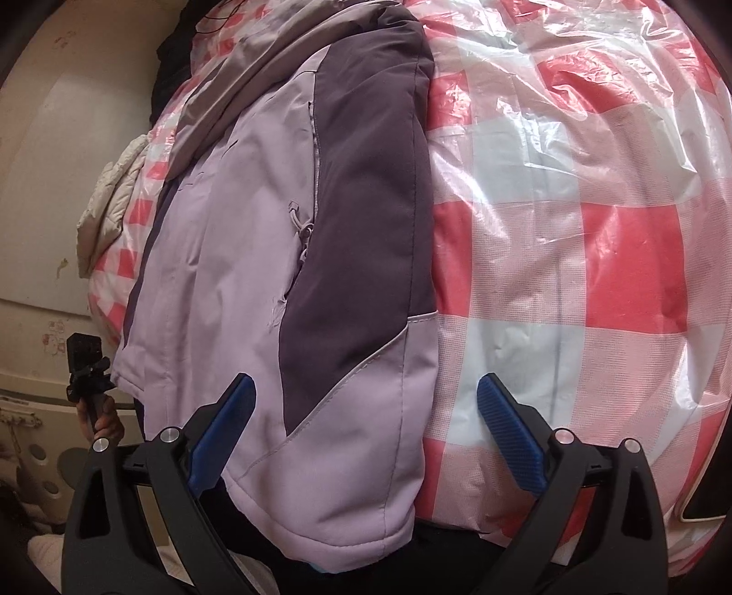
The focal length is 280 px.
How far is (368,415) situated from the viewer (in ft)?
0.338

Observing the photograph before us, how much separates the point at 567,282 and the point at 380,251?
0.275 ft

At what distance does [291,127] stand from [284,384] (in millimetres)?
191

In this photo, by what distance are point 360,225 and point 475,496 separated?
135mm

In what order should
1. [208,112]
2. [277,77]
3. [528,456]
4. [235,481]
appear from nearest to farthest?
[528,456] → [235,481] → [277,77] → [208,112]

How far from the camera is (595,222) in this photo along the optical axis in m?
0.094

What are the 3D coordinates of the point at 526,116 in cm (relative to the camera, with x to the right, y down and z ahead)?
(9.3, -10.6, 11.8)

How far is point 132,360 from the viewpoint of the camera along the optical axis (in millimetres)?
312

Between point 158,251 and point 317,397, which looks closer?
point 317,397

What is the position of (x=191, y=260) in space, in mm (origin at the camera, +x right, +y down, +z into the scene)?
(-185, -42, 257)

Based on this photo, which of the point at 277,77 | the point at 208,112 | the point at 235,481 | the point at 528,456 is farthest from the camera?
the point at 208,112

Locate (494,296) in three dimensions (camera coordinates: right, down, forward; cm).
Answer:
(5.8, -0.2, 11.8)

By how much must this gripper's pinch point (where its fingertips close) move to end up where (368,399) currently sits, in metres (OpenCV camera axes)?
(0.000, 0.002, -0.025)

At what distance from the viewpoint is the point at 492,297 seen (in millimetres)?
118

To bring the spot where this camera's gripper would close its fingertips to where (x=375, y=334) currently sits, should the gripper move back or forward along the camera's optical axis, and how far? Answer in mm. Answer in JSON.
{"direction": "back", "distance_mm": 21}

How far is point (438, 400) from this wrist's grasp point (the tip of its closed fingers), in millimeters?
35

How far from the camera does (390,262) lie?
0.376ft

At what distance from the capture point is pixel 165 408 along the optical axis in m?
0.234

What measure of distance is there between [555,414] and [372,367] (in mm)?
81

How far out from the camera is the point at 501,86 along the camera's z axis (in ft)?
0.421

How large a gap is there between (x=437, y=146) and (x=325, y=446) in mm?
170

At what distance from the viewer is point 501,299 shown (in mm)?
116

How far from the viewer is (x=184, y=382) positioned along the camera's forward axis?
0.763 ft

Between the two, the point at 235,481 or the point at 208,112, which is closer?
the point at 235,481

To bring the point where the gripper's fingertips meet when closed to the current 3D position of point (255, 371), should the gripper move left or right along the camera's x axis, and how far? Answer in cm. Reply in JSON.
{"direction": "left", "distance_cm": 6.4}

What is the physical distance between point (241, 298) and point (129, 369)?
32.4 cm

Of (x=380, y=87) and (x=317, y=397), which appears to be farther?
(x=380, y=87)
